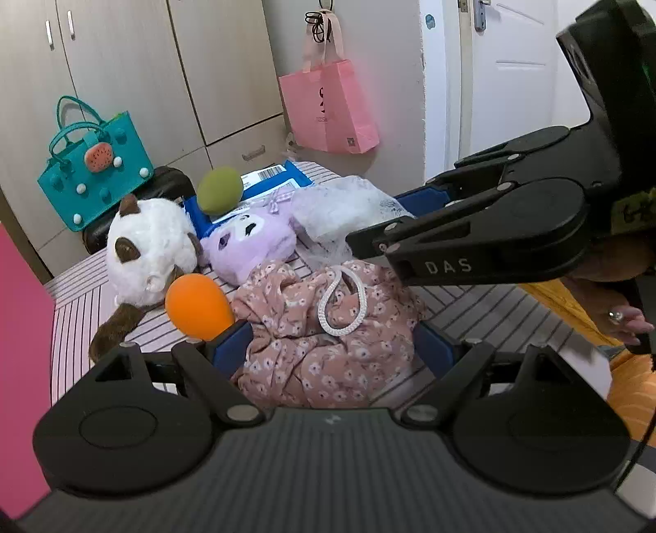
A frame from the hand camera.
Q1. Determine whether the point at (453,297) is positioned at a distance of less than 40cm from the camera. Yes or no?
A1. yes

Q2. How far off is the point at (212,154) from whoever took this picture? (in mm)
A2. 971mm

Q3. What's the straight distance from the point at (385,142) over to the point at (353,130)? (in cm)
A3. 9.7cm

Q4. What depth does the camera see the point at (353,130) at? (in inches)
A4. 29.5in

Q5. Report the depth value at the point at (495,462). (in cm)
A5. 4.1cm

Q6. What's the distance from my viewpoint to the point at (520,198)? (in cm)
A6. 9.5cm

